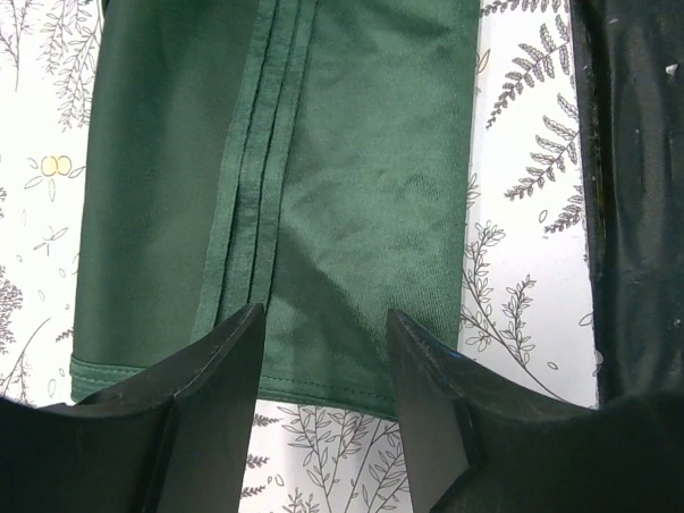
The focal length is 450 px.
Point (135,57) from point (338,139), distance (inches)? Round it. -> 3 inches.
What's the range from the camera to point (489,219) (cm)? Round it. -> 18 centimeters.
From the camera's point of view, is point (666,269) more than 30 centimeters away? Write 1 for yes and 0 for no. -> 0
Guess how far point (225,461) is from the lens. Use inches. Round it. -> 4 inches.
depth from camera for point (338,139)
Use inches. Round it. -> 7 inches.
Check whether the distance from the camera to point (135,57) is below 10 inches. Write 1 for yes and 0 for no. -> 1
